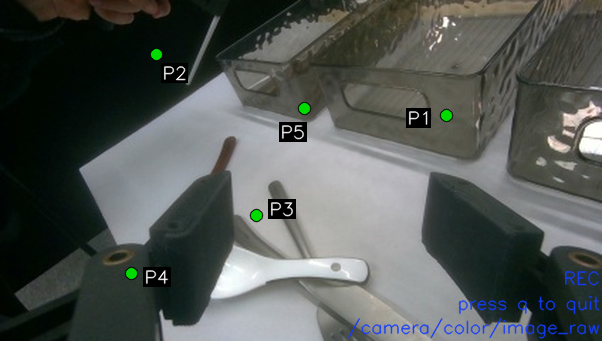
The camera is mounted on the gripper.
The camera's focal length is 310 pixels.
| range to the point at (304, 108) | 14 inches |
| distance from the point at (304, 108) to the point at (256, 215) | 5 inches |
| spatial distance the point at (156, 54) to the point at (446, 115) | 44 inches |
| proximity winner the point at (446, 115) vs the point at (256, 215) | The point at (446, 115) |
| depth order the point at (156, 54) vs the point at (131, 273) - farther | The point at (156, 54) |
